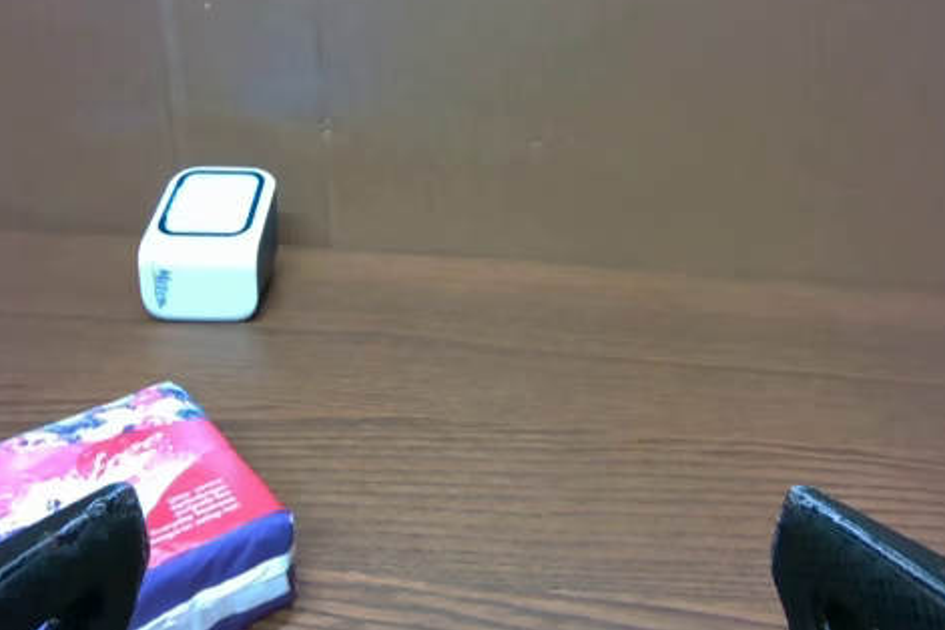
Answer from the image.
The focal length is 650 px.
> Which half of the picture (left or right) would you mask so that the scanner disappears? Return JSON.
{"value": "left"}
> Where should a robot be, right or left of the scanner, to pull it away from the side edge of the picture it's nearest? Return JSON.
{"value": "right"}
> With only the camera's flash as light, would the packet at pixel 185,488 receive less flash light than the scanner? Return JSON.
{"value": "no"}
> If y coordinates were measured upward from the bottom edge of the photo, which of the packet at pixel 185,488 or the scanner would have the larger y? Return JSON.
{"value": "the scanner"}
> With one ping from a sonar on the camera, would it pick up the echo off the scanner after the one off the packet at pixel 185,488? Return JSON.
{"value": "yes"}
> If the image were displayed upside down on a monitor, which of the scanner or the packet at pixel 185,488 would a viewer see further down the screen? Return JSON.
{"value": "the scanner"}
